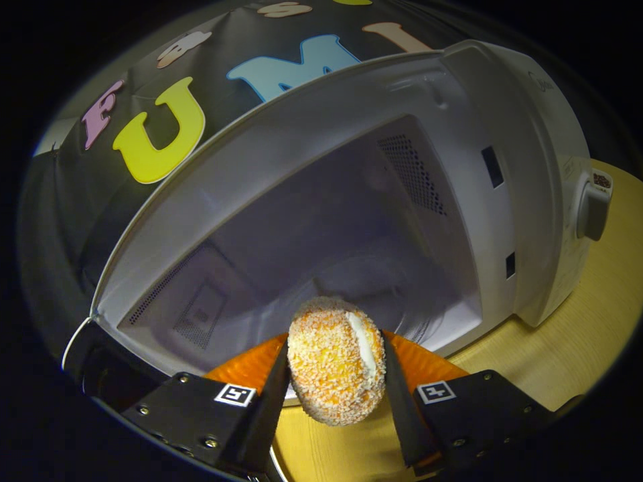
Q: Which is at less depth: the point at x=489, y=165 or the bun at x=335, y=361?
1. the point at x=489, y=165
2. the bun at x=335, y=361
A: 1
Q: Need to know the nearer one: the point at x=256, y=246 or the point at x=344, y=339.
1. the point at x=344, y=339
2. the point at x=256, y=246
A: 1
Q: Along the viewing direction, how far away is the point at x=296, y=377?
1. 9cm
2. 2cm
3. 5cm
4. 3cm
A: 1
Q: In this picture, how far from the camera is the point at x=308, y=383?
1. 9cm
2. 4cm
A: 1
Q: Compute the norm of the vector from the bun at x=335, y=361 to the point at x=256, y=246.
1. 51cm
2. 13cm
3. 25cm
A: 3
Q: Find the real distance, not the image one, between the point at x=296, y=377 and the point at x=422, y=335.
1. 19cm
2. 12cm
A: 2
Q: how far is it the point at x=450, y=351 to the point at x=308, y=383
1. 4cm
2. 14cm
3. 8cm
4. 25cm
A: 2
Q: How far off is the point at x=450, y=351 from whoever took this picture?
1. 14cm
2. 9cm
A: 1
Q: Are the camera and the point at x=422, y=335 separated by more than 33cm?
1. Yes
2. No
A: 2
